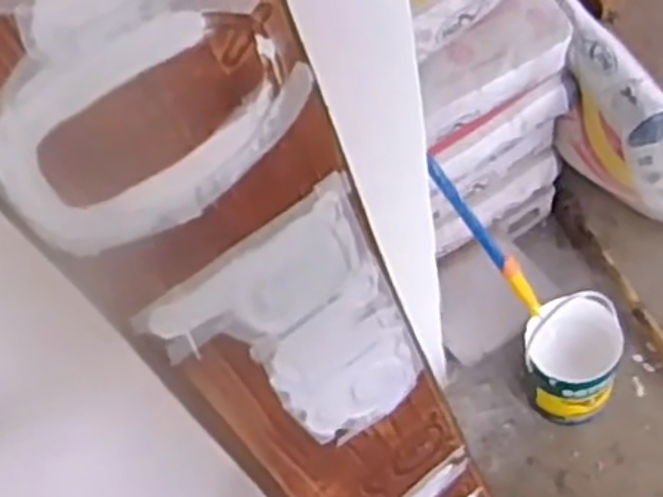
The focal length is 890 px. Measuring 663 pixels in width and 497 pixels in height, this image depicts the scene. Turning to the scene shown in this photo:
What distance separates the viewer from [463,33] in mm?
1316

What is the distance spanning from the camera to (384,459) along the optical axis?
3.463ft

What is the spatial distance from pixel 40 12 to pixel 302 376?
442 millimetres

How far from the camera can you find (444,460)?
117.8cm

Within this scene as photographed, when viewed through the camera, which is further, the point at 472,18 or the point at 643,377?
the point at 643,377

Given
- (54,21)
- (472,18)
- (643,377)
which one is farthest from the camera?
(643,377)

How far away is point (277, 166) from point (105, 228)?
0.14 m

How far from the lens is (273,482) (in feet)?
3.12

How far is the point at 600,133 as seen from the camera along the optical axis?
4.874ft

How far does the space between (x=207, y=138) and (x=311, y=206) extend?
0.13 meters

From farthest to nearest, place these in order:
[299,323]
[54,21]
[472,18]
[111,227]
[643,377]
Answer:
[643,377] → [472,18] → [299,323] → [111,227] → [54,21]

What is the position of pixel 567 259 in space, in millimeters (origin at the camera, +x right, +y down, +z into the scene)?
(478, 21, 1765)

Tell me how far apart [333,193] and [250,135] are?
0.355 ft

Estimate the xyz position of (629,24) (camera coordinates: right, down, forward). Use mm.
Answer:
(714, -538, 2106)

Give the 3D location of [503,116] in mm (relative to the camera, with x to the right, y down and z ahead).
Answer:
(280, -213, 1442)

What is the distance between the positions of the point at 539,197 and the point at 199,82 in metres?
1.23

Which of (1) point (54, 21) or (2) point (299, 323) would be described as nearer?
(1) point (54, 21)

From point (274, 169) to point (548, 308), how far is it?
0.94 meters

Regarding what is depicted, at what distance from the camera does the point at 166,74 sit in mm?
629

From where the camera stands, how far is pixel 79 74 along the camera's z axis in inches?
23.45

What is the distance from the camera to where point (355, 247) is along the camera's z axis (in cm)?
83.0

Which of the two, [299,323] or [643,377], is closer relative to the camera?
[299,323]

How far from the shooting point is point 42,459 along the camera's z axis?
56.60 inches
